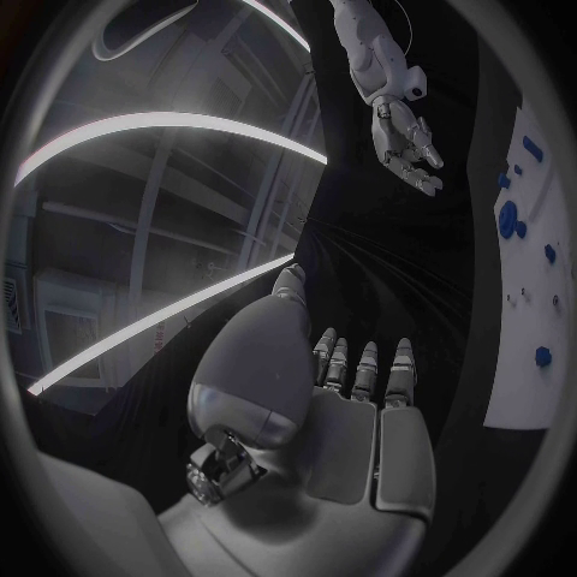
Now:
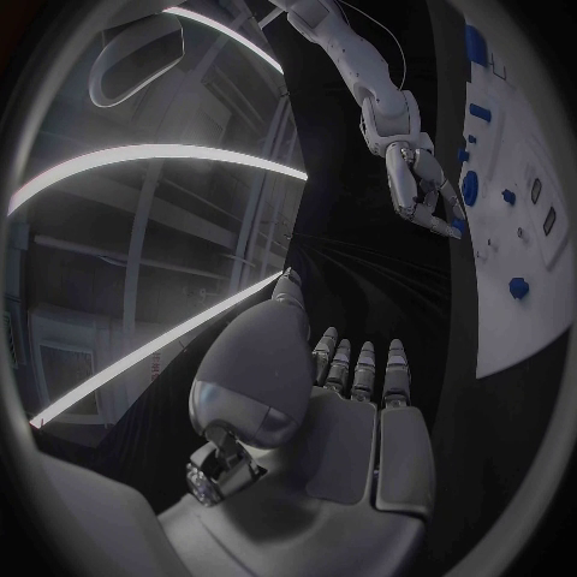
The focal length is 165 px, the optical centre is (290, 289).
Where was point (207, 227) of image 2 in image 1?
[219, 201]
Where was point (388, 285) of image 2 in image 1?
[402, 289]
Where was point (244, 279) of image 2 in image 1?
[254, 257]
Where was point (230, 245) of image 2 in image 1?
[241, 221]
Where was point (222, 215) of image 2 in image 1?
[236, 190]
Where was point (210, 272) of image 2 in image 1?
[220, 246]
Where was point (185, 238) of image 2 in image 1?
[197, 210]
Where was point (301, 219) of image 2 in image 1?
[317, 204]
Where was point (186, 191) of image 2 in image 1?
[200, 162]
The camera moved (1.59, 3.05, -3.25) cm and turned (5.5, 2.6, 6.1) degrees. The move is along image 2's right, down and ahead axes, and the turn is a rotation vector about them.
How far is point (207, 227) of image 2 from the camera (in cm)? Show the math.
Same point in image 1: (219, 201)
Lens distortion: too large to triangulate
Depth ≈ 184.7 cm
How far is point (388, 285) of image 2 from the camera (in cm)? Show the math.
Same point in image 1: (402, 289)
Lens distortion: too large to triangulate
Depth ≈ 85.3 cm
